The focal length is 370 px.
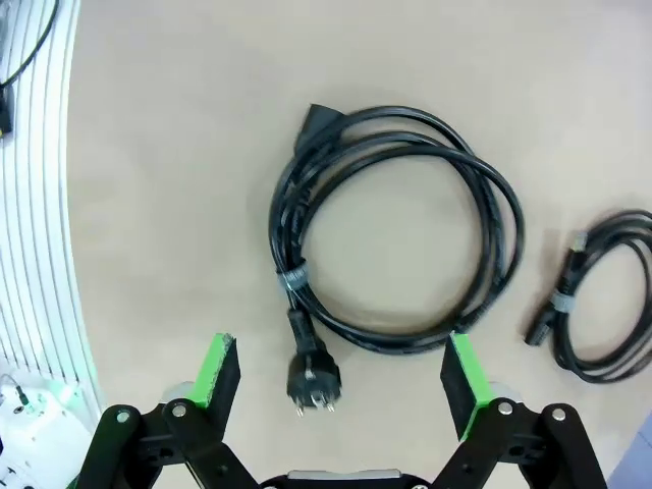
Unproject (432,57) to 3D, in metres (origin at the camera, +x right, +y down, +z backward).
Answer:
(0.063, -0.118, -0.196)

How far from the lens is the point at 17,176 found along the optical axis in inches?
14.34

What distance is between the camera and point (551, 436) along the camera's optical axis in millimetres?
80

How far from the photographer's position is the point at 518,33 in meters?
0.188

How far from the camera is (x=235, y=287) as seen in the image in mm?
241

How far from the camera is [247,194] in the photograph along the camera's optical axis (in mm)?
223

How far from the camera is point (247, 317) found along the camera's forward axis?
0.809ft

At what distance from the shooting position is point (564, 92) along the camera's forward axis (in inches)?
7.79

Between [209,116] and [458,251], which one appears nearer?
[209,116]

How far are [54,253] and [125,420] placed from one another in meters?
0.434

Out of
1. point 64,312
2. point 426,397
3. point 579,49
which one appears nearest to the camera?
point 579,49

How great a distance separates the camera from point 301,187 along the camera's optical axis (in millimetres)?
204

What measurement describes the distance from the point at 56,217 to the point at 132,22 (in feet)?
1.017

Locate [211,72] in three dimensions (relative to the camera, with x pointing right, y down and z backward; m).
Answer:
(-0.072, -0.110, -0.201)

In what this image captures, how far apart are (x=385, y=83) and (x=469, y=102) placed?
5.4 centimetres

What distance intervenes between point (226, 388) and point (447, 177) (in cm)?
17.4

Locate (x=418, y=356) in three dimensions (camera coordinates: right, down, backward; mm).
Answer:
(65, 75, -254)

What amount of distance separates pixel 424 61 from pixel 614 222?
0.179 m

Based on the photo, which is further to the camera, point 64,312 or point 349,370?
point 64,312

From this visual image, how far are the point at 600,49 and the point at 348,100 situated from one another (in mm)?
197

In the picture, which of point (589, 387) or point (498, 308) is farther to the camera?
point (589, 387)

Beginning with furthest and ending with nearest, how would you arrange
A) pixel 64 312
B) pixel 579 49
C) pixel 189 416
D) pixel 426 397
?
pixel 64 312 → pixel 426 397 → pixel 579 49 → pixel 189 416

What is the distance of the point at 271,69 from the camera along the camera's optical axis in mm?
200
